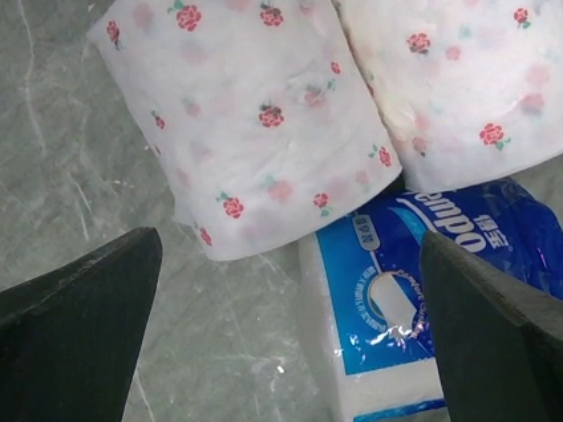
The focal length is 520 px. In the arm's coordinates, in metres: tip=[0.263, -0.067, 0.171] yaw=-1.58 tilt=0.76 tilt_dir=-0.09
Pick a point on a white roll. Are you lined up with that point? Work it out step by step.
White roll: at (465, 17)
Where the gripper would land if it went straight down: (304, 212)
Gap right in the picture ≈ 0.064 m
Gap up in the picture ≈ 0.077 m
Picture right, in the arm's axes = (cos(yaw), sin(yaw)) = (cos(-1.58), sin(-1.58)) = (-0.009, -1.000)
Picture up, in the arm's axes = (-sin(yaw), cos(yaw)) = (1.000, -0.009)
Move = gap right * picture right + gap up * picture up = 0.064 * (-0.009, -1.000) + 0.077 * (1.000, -0.009) = (0.076, -0.065) m
Goal = tip + move = (0.263, -0.067) + (0.076, -0.065) = (0.339, -0.132) m
Distance to move = sqrt(0.076^2 + (-0.065)^2) = 0.100 m
Lined up (within 0.02 m)? 0.100 >= 0.02, so no
